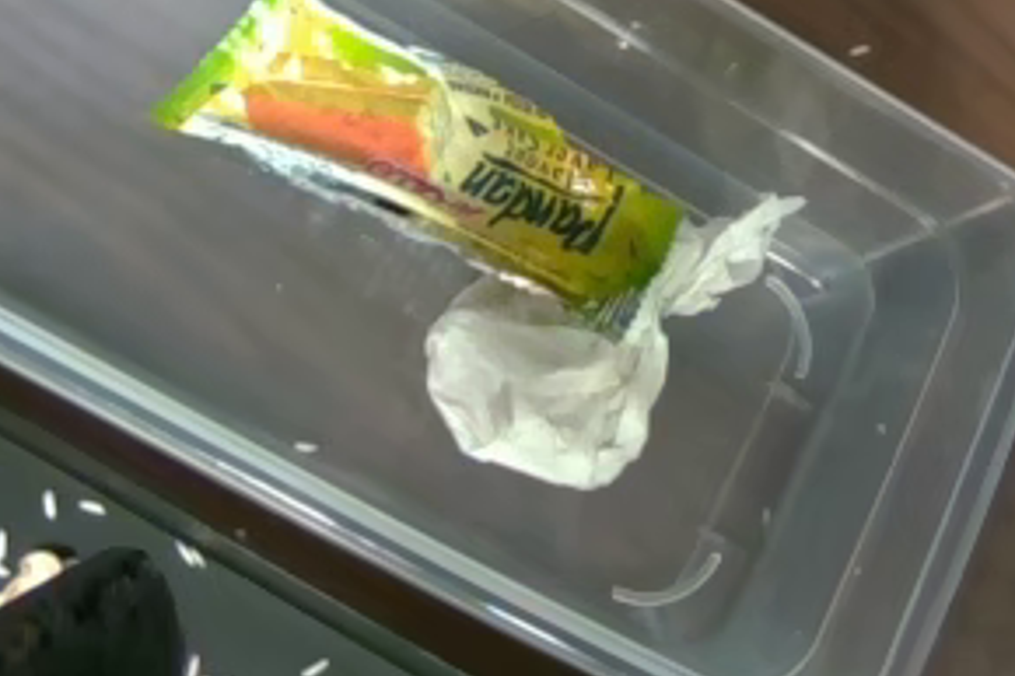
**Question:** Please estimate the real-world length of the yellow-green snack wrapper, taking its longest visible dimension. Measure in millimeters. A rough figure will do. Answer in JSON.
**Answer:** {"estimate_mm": 134}

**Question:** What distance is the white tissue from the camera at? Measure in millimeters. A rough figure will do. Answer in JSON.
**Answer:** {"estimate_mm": 286}

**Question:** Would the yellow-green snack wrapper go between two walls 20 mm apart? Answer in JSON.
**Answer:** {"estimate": false}

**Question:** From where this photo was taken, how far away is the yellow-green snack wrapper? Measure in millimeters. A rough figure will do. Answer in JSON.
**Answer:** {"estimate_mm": 301}

